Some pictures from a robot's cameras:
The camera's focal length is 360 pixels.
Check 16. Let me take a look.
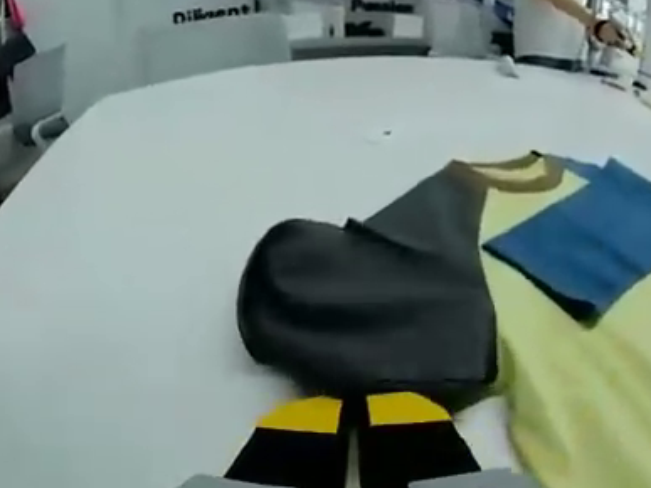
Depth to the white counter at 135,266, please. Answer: Depth: 21 cm.
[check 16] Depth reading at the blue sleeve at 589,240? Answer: Roughly 21 cm from the viewpoint.
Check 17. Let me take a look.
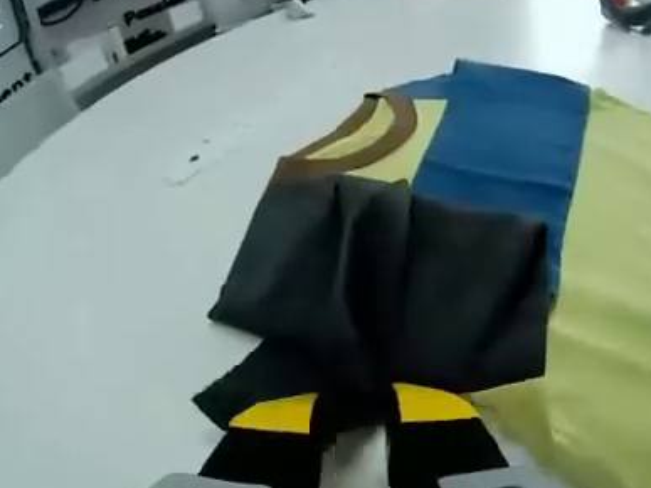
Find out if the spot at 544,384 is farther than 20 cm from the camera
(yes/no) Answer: no
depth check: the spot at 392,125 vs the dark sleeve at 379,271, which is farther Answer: The spot at 392,125 is deeper.
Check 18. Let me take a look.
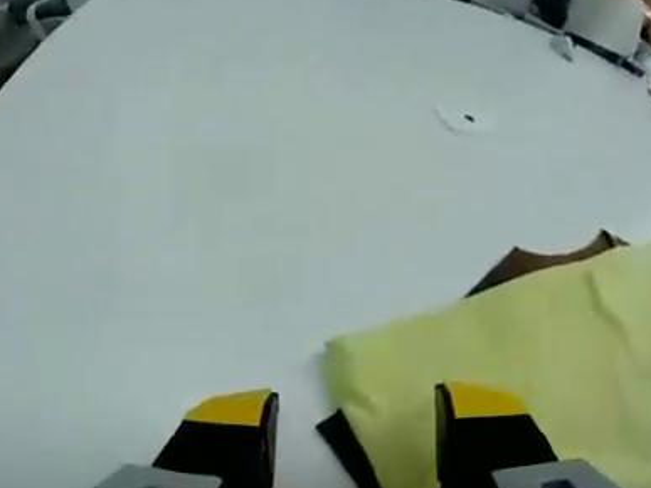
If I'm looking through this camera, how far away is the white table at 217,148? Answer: About 22 cm.
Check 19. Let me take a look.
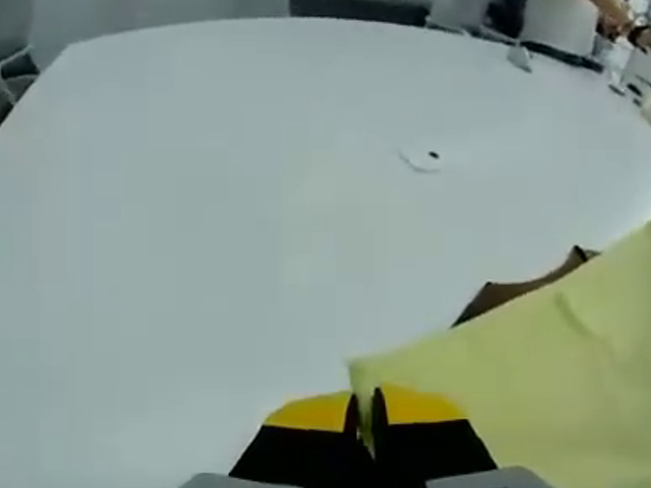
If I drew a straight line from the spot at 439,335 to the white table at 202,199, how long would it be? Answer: My estimate is 18 cm.
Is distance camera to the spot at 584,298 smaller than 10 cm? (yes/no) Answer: no
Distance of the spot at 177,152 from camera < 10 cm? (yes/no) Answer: no
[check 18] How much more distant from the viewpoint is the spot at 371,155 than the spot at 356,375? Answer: By about 10 cm.
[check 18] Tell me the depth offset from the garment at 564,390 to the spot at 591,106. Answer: About 30 cm further away.
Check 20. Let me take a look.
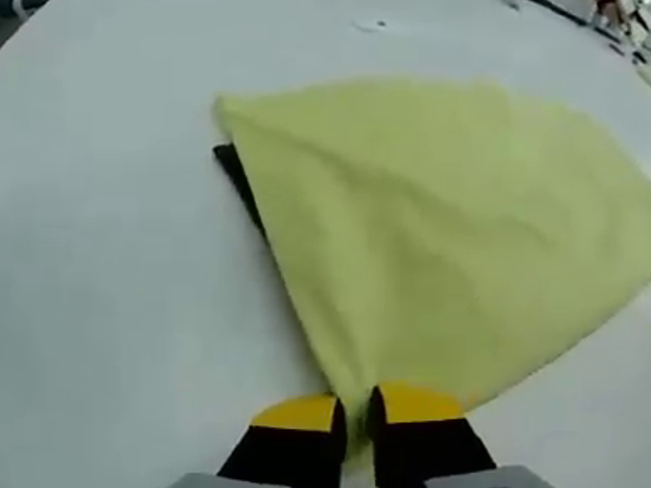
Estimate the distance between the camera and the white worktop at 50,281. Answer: Close to 13 cm.
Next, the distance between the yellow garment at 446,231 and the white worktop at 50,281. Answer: It's about 19 cm.
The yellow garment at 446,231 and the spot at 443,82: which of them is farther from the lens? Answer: The farther one is the spot at 443,82.
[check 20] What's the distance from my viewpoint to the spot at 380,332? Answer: Roughly 13 cm from the viewpoint.
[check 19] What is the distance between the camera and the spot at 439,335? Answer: Around 17 cm.
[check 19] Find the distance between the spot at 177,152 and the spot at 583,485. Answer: Best guess: 36 cm.
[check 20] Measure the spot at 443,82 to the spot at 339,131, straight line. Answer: Roughly 13 cm in a straight line.
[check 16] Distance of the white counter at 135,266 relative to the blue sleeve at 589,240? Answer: Close to 32 cm.
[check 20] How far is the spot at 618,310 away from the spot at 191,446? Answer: 24 cm
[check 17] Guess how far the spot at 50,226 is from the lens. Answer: Close to 29 cm.
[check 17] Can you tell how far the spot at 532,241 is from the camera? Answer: It's roughly 13 cm from the lens.
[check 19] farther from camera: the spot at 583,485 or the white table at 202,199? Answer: The white table at 202,199 is the more distant one.
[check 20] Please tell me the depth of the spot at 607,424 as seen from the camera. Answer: Estimated at 12 cm.
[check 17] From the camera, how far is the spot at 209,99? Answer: Looks like 41 cm.
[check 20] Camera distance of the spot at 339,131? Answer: Depth: 20 cm.
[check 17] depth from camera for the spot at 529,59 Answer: I'd estimate 34 cm.
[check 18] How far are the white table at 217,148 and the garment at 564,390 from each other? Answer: Just about 25 cm.
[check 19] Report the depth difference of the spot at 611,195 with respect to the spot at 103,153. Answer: Close to 6 cm.
